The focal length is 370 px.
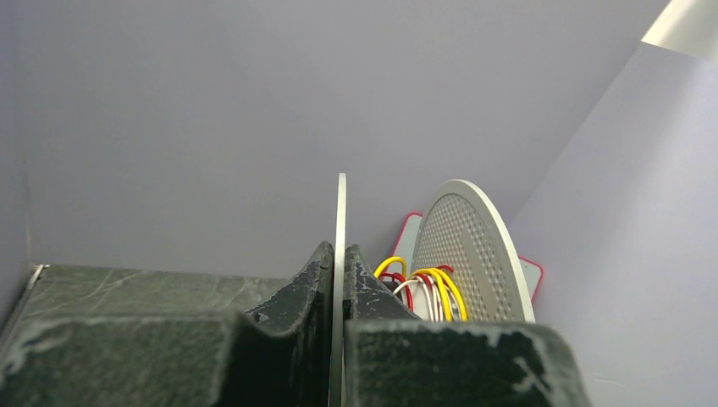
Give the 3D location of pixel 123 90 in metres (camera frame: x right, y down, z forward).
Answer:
(-0.417, -0.205, 0.643)

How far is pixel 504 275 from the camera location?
0.14 meters

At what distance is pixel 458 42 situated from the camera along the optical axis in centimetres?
77.6

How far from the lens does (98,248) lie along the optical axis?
2.610 ft

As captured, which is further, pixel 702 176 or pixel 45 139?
pixel 702 176

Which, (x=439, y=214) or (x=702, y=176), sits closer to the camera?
(x=439, y=214)

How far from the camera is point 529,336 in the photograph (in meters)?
0.03

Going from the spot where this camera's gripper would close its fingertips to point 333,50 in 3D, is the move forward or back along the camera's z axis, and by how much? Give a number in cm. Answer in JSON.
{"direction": "forward", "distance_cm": 56.0}

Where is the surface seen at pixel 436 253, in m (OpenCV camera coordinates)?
(0.044, 0.027, 0.204)

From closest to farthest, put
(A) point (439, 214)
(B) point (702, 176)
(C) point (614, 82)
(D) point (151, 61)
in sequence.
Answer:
(A) point (439, 214)
(D) point (151, 61)
(B) point (702, 176)
(C) point (614, 82)

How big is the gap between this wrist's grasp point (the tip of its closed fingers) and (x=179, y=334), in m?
0.12

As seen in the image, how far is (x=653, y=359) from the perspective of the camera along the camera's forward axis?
0.77 meters

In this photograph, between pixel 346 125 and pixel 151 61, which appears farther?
pixel 346 125

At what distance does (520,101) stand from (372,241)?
1.732 feet

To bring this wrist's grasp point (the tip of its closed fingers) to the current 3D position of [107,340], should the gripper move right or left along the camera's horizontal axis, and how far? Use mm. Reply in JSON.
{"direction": "left", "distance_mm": 17}

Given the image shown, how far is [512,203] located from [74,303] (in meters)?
1.13

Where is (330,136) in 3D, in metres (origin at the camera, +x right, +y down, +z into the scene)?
(-0.061, -0.153, 0.815)

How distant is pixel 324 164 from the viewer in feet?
2.79

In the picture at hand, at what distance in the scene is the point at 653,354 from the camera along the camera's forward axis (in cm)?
76.9

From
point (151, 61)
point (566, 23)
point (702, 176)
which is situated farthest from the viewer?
point (566, 23)

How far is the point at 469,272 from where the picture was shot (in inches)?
6.48

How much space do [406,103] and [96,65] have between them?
0.59 metres

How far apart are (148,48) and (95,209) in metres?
0.36

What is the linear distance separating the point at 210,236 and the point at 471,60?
0.72 metres

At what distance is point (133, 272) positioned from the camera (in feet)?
2.75

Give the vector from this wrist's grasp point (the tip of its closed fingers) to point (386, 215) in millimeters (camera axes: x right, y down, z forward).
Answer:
(83, 10, 843)

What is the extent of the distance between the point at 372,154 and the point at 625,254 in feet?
2.09
